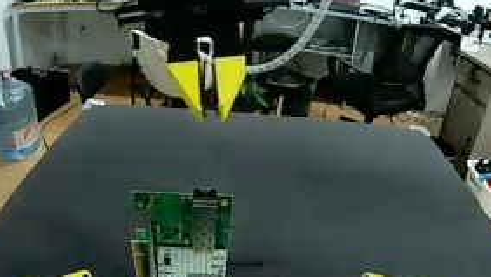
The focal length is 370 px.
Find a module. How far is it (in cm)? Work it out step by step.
Position in the image: (185, 239)
Opposite edges: (134, 238), (228, 238)
Size in pixels = 228 - 134 = 94 px
Physical size ~ 6.5 cm
Depth = focal length * physical size / size in pixels = 370 * 6.5 / 94 = 25.6 cm
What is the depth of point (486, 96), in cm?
153.8
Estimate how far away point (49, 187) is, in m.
0.456
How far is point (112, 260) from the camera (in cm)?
36.0
